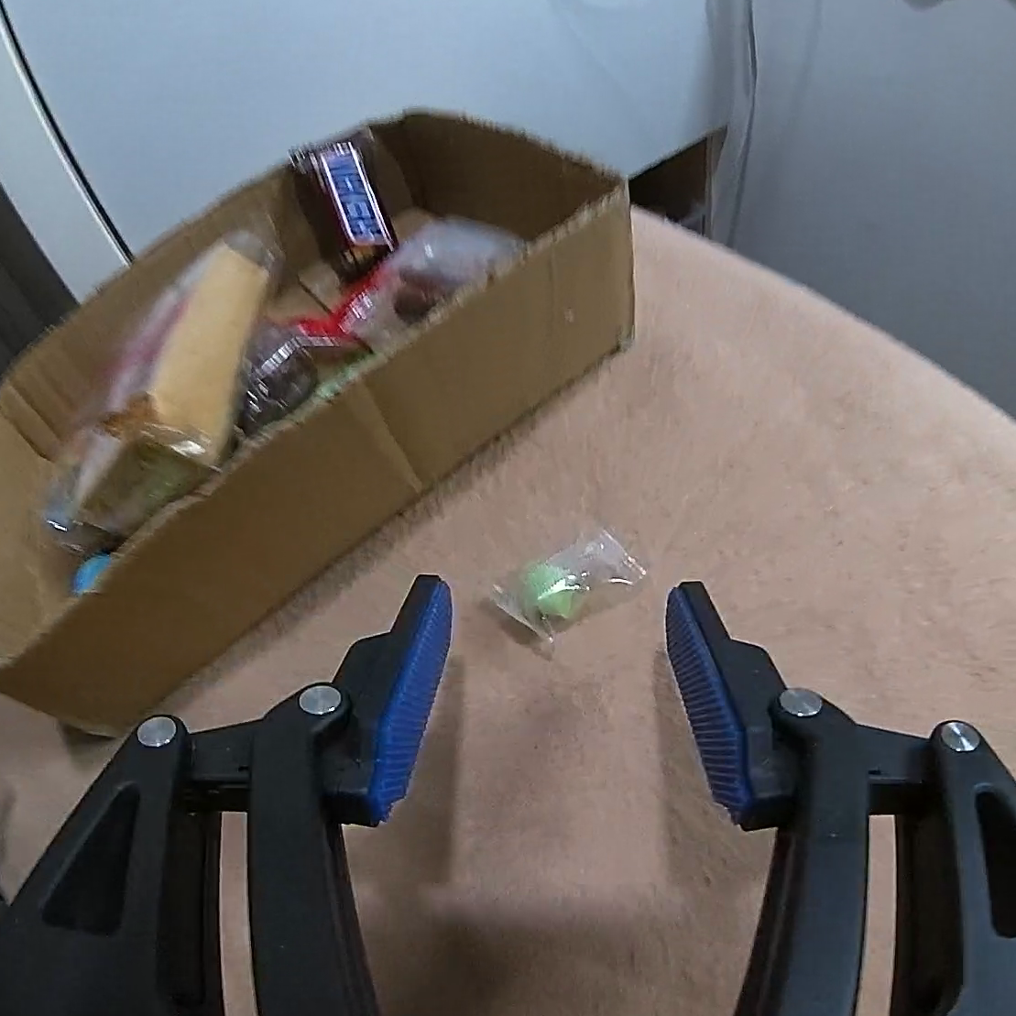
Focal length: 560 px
Prompt: Estimate the green sweet's real width, not how big it looks in the image. (in centimetres)
Response: ~1.9cm

Prompt: Tell me the actual length of the green sweet. (in centimetres)
Response: ~3.8cm

Prompt: How far is the blanket-covered table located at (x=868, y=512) from where the picture was taken, in centimetres?
Response: ~15.4cm

